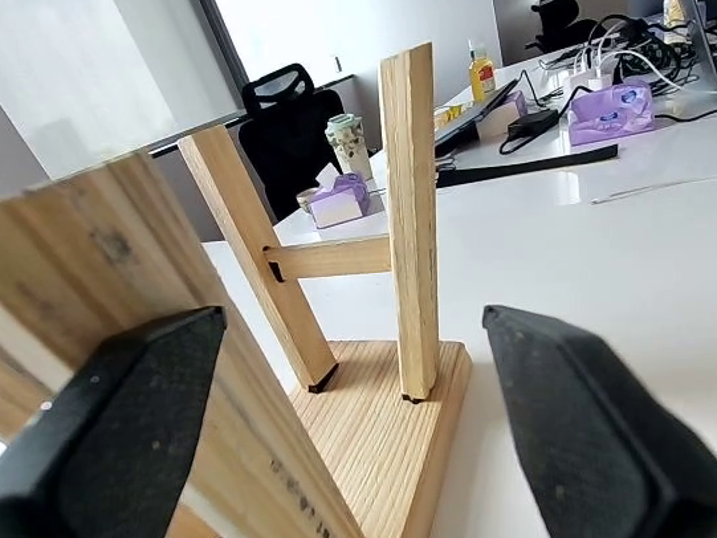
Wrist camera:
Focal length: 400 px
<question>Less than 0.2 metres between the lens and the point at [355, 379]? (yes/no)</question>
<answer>no</answer>
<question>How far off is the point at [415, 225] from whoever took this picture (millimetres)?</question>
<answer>209 millimetres</answer>
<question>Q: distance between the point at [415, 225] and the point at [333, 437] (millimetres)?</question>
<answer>156 millimetres</answer>
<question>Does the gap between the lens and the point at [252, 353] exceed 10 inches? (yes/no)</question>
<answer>no</answer>
